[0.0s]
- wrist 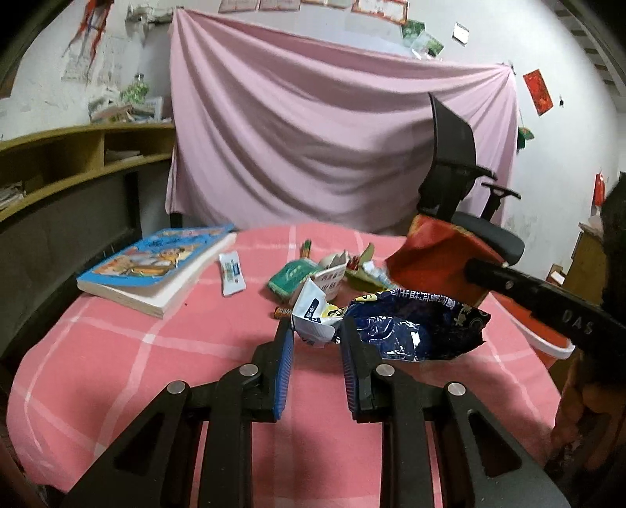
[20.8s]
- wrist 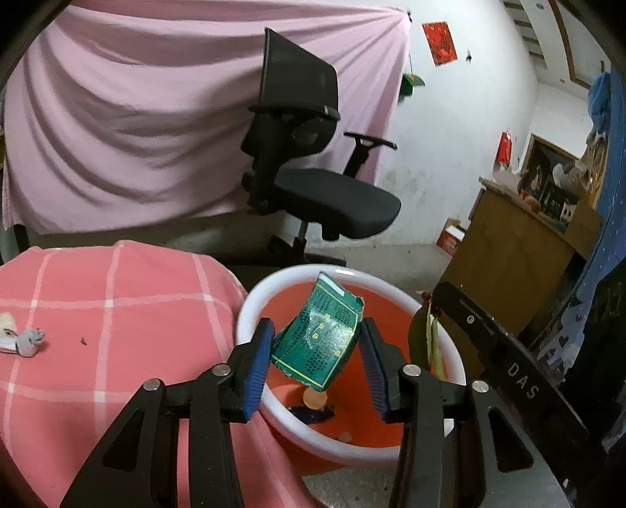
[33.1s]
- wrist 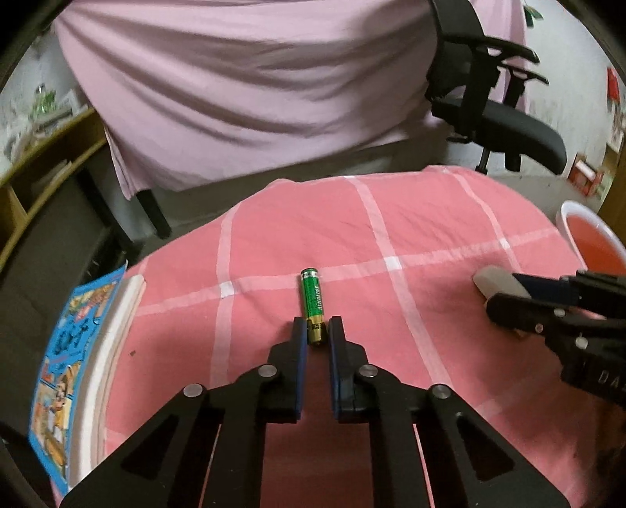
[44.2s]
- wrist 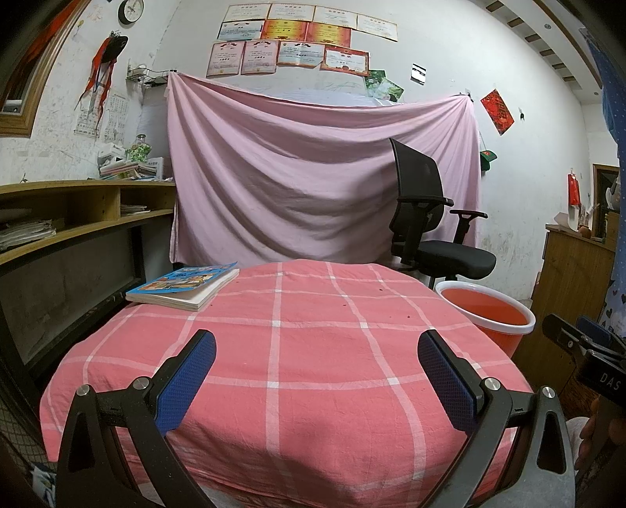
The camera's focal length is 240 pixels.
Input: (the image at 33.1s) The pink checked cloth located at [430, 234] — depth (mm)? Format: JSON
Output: {"result_mm": 151}
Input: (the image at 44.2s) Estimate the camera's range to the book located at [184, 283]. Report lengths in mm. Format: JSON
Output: {"result_mm": 330}
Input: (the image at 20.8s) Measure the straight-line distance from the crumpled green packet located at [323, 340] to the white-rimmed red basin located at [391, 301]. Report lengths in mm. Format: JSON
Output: {"result_mm": 278}
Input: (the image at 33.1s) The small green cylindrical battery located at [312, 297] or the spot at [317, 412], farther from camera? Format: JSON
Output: {"result": "small green cylindrical battery located at [312, 297]"}
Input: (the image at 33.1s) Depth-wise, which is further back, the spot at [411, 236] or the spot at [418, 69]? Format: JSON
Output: {"result": "spot at [418, 69]"}
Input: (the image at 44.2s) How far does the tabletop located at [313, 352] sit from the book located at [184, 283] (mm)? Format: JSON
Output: {"result_mm": 229}
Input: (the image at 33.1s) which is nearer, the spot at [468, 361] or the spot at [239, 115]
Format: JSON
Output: {"result": "spot at [468, 361]"}
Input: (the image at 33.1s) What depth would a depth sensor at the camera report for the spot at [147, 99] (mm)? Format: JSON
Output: {"result_mm": 498}
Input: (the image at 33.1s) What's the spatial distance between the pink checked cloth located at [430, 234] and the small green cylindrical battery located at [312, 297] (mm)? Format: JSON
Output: {"result_mm": 94}
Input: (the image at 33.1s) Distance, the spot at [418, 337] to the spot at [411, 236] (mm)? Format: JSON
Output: {"result_mm": 71}
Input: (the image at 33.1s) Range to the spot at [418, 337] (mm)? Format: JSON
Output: {"result_mm": 109}
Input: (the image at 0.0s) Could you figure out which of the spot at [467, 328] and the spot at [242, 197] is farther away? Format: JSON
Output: {"result": "spot at [242, 197]"}
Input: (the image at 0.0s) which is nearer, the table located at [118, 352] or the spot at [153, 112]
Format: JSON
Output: {"result": "table located at [118, 352]"}
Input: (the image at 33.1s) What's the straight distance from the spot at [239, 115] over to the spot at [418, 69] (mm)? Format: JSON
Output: {"result_mm": 664}
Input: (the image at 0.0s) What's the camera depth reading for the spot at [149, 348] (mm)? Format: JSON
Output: {"result_mm": 140}
